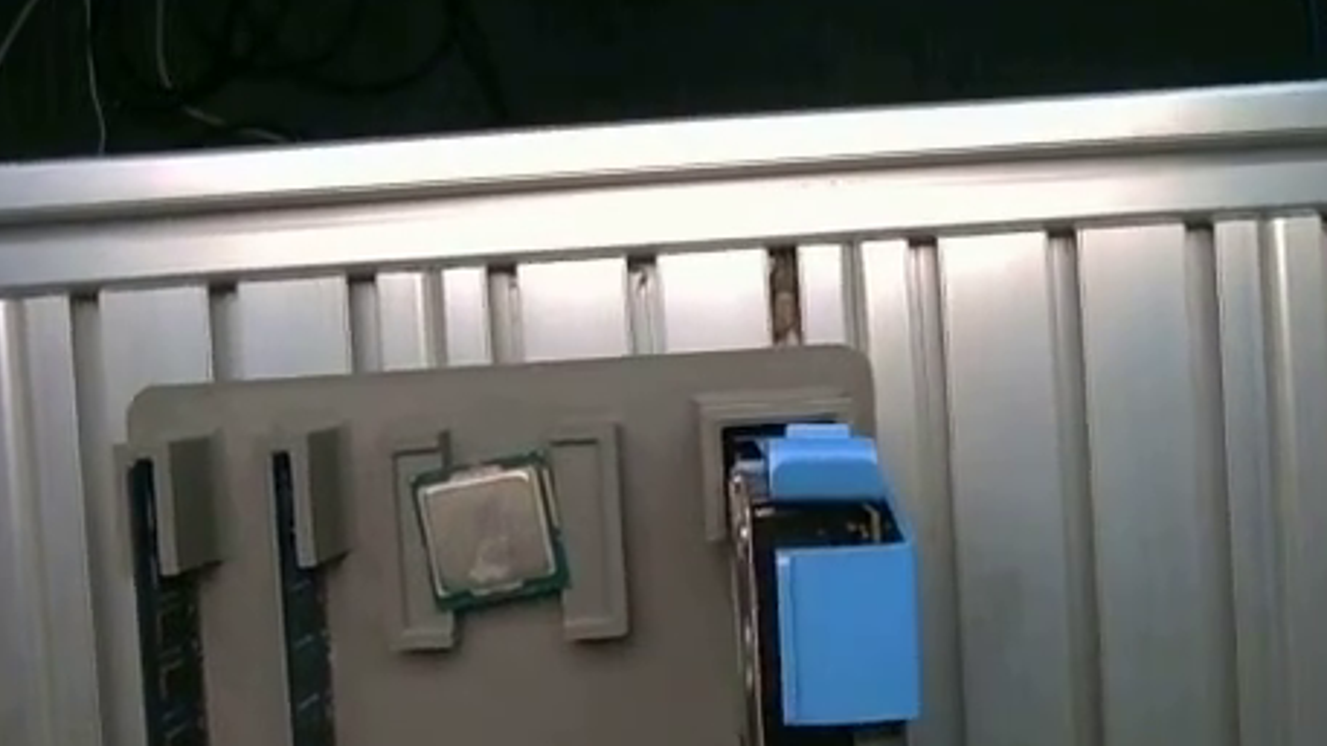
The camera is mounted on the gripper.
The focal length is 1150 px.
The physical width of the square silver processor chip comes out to 3.6 centimetres.
